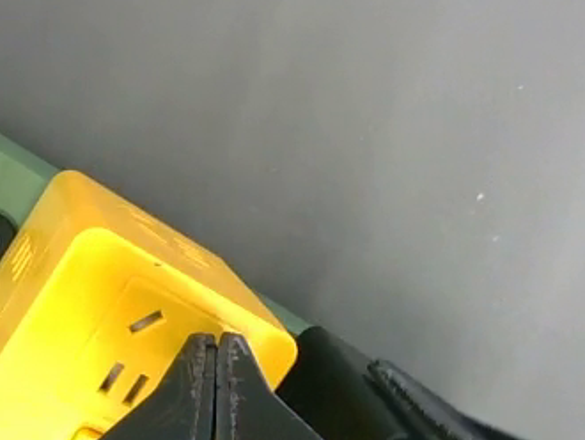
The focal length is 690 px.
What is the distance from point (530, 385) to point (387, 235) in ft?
0.39

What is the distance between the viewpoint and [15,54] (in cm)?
20.3

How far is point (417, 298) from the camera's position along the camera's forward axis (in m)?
0.29

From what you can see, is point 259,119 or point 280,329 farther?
point 259,119

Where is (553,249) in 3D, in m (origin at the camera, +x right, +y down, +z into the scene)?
(0.114, 0.014, 0.320)

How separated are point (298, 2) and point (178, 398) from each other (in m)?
0.17

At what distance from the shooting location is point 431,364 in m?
0.30

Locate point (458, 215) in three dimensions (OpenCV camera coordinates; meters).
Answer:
(0.066, -0.001, 0.292)

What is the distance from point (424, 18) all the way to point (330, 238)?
0.285 feet

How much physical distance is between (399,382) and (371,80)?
0.376 ft

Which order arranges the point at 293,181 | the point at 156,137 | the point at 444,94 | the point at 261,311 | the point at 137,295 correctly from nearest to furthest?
the point at 137,295
the point at 261,311
the point at 156,137
the point at 293,181
the point at 444,94

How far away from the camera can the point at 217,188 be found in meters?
0.24

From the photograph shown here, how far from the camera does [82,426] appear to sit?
0.482 ft

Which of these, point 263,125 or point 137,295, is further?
point 263,125

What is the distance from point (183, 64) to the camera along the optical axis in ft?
0.74

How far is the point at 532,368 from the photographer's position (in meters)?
0.33

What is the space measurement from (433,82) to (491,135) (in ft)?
0.12

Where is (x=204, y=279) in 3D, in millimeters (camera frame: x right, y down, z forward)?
(-21, 14, 161)

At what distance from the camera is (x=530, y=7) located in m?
0.28

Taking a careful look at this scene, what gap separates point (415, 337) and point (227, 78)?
5.38 inches

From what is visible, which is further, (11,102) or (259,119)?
(259,119)

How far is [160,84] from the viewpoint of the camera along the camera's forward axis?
0.23 m

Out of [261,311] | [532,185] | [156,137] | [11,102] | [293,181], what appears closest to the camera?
[261,311]
